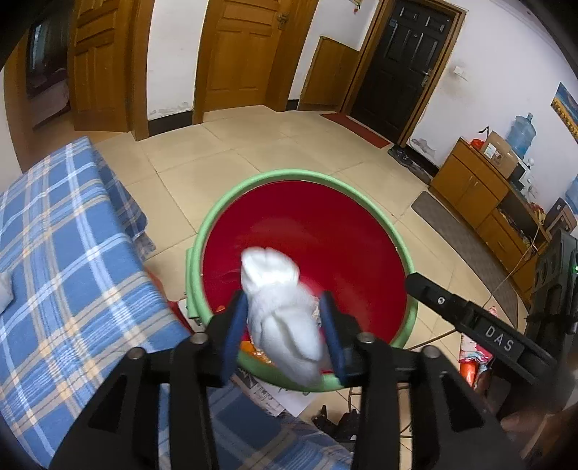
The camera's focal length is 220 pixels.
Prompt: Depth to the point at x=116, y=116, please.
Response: 110.0 centimeters.

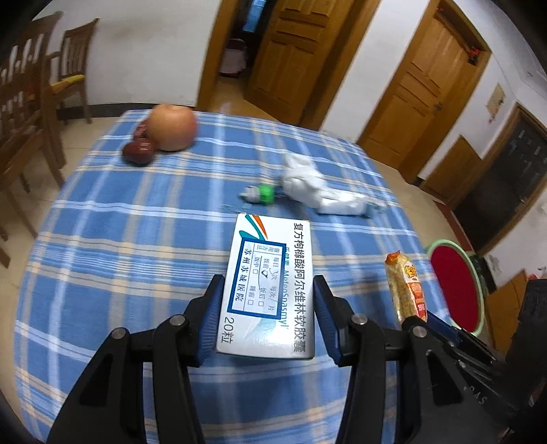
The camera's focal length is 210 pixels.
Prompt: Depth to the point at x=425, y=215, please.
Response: 166.4 centimeters.

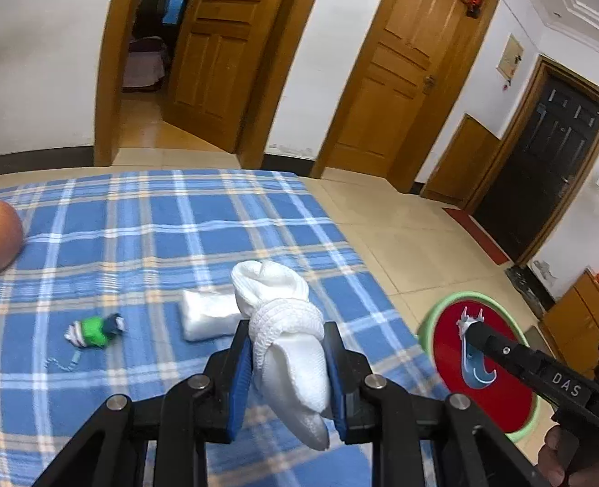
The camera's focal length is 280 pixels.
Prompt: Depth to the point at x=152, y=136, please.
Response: 167.0 centimeters.

